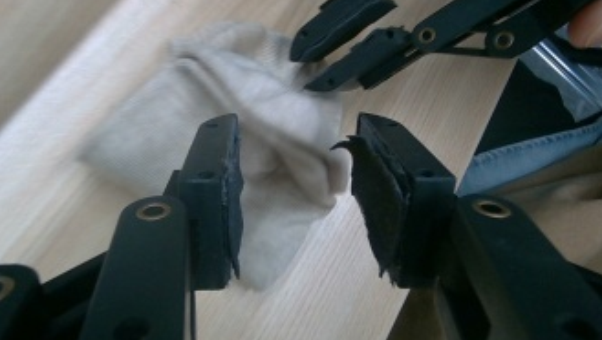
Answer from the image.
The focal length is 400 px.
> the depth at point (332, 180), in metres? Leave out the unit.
0.157
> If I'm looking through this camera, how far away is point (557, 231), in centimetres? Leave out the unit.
24.0
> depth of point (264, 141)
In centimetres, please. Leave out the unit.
14.9
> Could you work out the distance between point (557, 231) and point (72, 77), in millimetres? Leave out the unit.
263
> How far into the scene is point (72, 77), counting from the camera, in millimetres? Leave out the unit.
145
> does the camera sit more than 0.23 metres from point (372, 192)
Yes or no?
no
